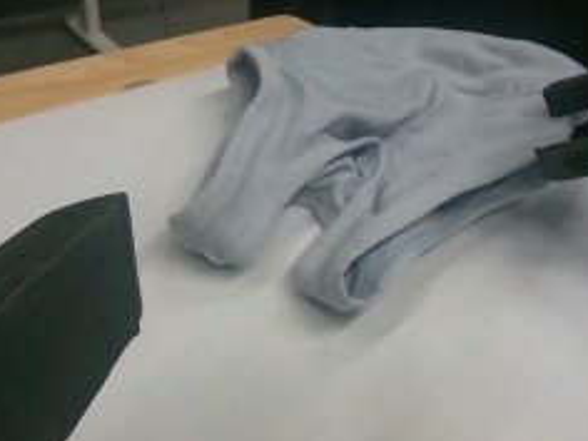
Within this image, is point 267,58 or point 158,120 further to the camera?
point 158,120

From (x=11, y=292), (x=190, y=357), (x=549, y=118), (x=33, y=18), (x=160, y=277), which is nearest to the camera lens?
(x=11, y=292)

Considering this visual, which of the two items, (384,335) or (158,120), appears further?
(158,120)

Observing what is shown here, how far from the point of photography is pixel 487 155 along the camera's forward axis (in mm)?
354

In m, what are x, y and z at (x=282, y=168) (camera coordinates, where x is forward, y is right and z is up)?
(0.333, -0.006, 0.032)

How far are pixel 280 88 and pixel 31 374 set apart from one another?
313 mm

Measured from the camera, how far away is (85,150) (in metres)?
0.377

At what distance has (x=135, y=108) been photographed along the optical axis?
422 mm

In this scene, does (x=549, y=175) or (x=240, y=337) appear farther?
(x=549, y=175)

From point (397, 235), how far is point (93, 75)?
0.321 m

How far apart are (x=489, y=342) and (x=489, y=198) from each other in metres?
0.106

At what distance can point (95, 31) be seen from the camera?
177.4 cm

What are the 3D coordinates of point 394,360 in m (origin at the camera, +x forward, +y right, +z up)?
(0.278, 0.053, -0.072)

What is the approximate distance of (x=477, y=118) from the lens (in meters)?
0.401

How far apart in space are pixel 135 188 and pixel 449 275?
0.670 ft

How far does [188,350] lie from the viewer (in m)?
0.270

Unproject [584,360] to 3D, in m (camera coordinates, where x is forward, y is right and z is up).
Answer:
(0.290, 0.163, -0.079)

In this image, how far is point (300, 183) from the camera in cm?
32.6

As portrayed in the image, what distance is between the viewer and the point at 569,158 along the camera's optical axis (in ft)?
0.976

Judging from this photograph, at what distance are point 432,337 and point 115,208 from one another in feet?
0.789

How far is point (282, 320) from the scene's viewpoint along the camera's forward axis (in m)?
0.290

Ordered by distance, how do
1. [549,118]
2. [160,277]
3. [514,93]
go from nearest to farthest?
[160,277]
[549,118]
[514,93]

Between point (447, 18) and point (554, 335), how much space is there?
0.847m
